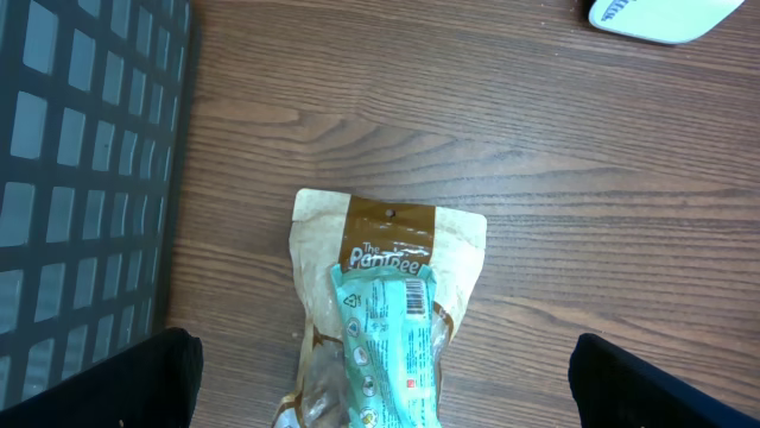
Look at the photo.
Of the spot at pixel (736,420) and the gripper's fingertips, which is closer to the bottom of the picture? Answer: the spot at pixel (736,420)
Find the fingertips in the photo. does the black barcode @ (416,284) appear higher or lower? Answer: higher
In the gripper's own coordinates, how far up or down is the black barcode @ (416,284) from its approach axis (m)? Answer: down by 0.094 meters
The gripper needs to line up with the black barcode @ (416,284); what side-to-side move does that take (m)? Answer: right by 0.025 meters
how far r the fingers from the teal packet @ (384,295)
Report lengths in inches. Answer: approximately 6.8 inches
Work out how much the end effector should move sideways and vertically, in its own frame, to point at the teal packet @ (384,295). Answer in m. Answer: right by 0.003 meters / down by 0.095 meters
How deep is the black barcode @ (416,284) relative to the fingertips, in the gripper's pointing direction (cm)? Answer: approximately 15.5 centimeters
